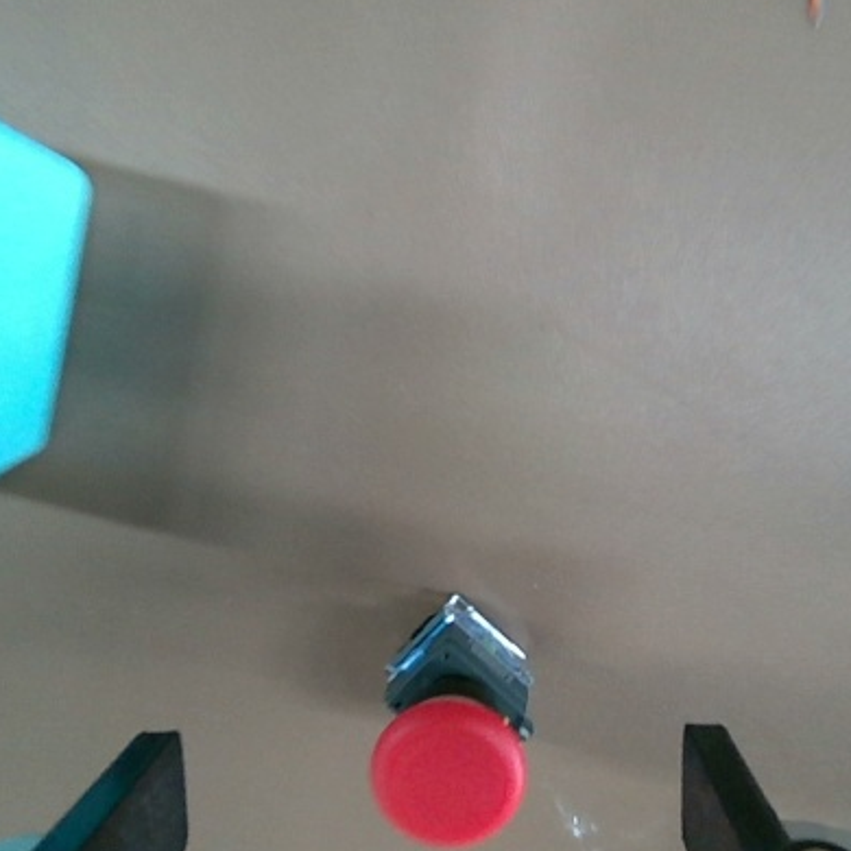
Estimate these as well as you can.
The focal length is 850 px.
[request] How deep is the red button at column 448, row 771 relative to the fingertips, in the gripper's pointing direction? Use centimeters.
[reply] 4.0
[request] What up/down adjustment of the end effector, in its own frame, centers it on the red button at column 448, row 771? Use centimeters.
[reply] down: 2.5
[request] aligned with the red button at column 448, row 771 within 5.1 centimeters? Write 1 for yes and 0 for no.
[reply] 1
